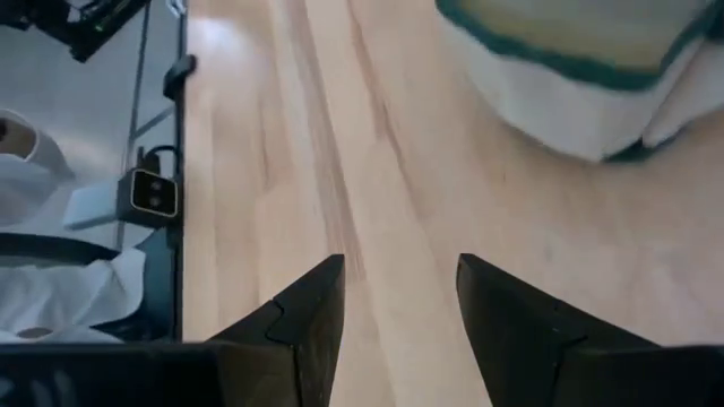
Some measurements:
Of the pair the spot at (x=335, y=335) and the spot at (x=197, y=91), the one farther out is the spot at (x=197, y=91).
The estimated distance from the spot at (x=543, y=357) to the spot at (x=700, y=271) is 15.5 centimeters.
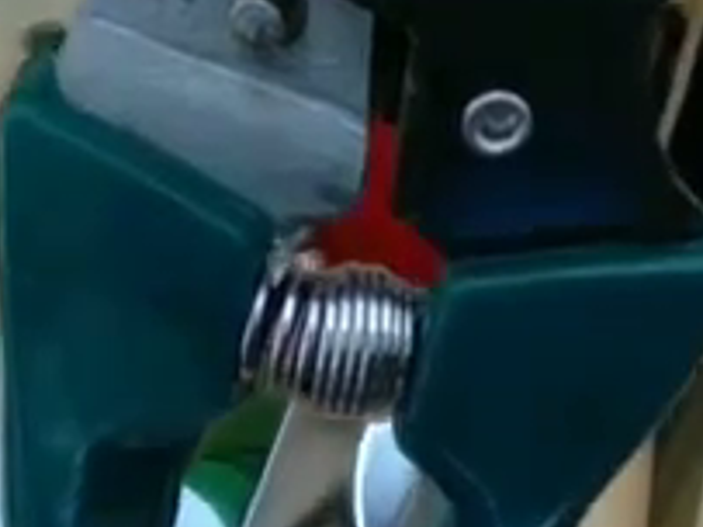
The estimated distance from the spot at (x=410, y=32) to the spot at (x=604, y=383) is 2.9 centimeters.
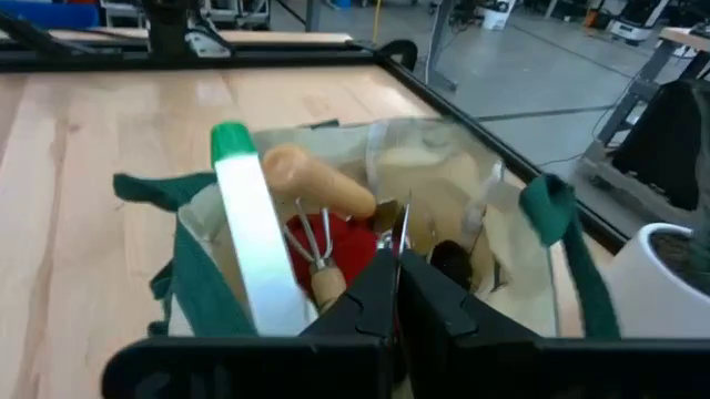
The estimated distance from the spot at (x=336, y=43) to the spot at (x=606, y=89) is 402.7 centimeters.
